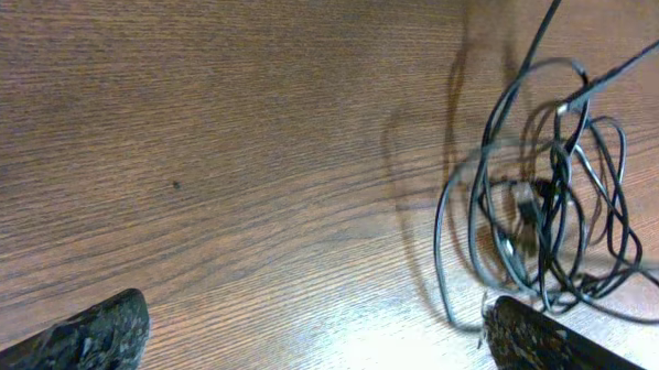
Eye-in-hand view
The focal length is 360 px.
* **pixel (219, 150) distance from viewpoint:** 159 millimeters
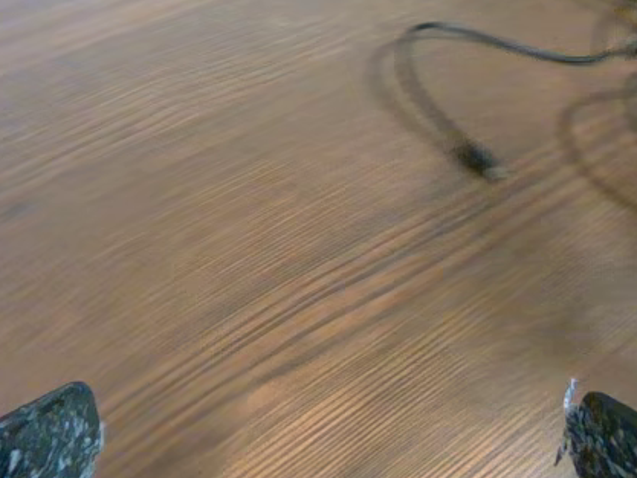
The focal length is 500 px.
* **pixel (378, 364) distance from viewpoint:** 205 millimeters
